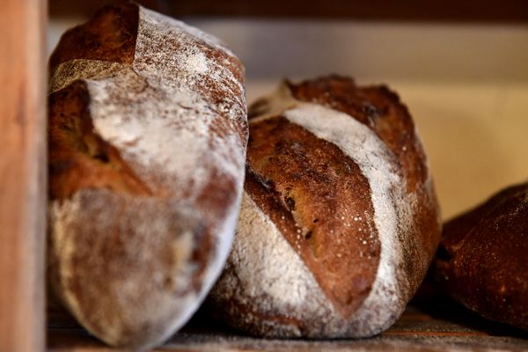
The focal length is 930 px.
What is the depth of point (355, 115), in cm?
76.2
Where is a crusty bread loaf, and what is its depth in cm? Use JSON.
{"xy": [329, 214], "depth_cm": 65.1}
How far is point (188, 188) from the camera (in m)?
0.564
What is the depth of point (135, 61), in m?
0.646
